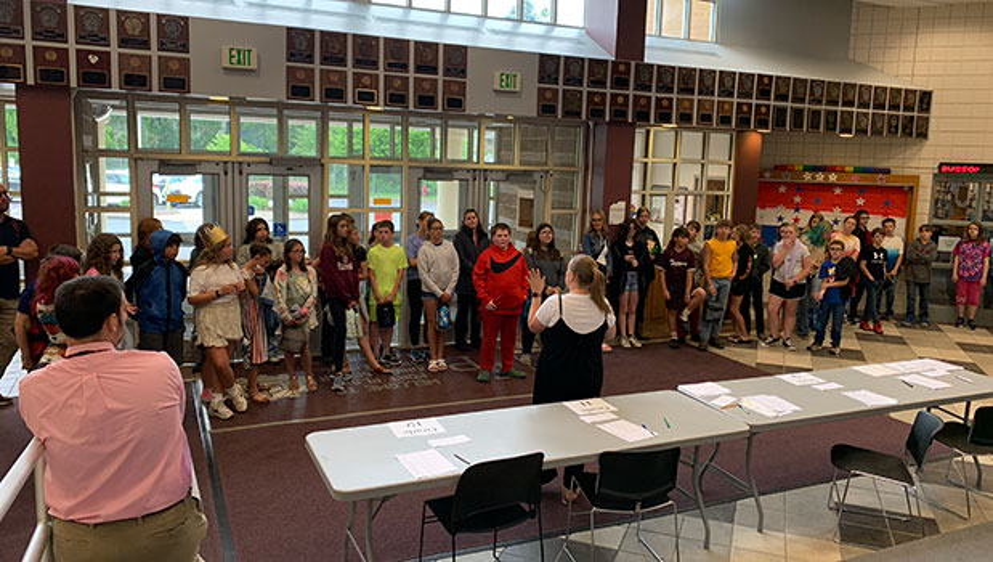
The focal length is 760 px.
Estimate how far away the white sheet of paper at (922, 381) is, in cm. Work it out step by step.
Opposite edges: (899, 377), (950, 386)
True size ≈ 38.0 cm
Size in the image = √((950 - 899)² + (386 - 377)²) = 52 px
Distance from the camera = focal length × true size / size in the image = 760 × 38.0 / 52 = 555.4 cm
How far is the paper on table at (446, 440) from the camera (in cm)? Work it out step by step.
Opposite edges: (429, 444), (470, 437)
True size ≈ 21.9 cm
Size in the image = √((470 - 429)² + (444 - 437)²) = 42 px
Distance from the camera = focal length × true size / size in the image = 760 × 21.9 / 42 = 396.3 cm
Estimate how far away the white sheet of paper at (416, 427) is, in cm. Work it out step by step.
Opposite edges: (390, 430), (442, 425)
True size ≈ 29.3 cm
Size in the image = √((442 - 390)² + (430 - 425)²) = 52 px
Distance from the camera = focal length × true size / size in the image = 760 × 29.3 / 52 = 428.2 cm
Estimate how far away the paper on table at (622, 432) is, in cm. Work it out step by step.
Opposite edges: (600, 423), (650, 438)
True size ≈ 29.5 cm
Size in the image = √((650 - 600)² + (438 - 423)²) = 52 px
Distance from the camera = focal length × true size / size in the image = 760 × 29.5 / 52 = 431.2 cm
